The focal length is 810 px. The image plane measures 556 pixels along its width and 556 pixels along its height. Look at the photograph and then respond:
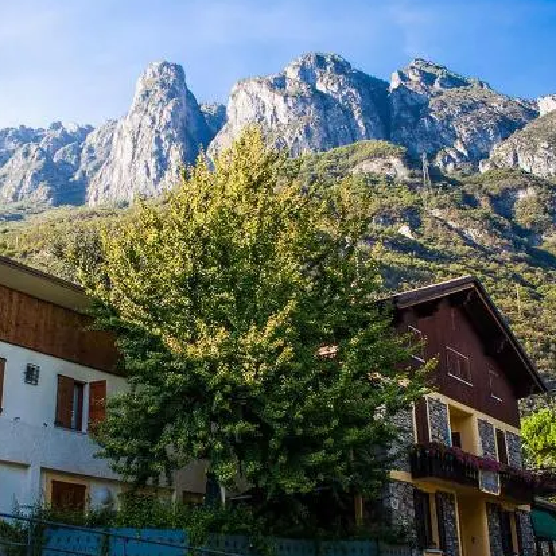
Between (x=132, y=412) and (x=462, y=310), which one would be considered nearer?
(x=132, y=412)

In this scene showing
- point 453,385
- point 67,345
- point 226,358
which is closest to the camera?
point 226,358

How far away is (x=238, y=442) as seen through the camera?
18336 mm

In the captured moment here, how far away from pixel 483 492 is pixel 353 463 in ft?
32.8

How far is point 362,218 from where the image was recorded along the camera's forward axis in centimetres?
2219

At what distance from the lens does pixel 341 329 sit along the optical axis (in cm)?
2066

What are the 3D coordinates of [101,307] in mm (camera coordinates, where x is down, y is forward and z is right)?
(784, 21199, -4678)

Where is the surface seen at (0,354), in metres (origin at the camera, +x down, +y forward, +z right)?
(2.00, 20.65, -7.23)

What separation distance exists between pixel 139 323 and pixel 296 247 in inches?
174

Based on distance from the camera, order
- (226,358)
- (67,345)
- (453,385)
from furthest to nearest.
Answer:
(453,385) → (67,345) → (226,358)

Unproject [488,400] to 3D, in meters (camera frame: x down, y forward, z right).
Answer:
(4.92, 32.79, 8.40)

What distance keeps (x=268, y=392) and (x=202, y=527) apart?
10.8 feet

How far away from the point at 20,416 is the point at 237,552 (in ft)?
23.2

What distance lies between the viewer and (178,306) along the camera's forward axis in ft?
64.4

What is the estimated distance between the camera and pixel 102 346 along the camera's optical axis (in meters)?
24.0

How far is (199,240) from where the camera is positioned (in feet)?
65.7

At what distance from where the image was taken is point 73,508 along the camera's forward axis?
21.4 metres

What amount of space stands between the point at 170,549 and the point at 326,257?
8612 mm

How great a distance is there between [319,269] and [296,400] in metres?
4.50

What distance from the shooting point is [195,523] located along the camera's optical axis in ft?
58.4

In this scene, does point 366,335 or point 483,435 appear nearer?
point 366,335

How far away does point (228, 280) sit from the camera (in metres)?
19.4

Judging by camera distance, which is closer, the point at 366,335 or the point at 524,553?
the point at 366,335
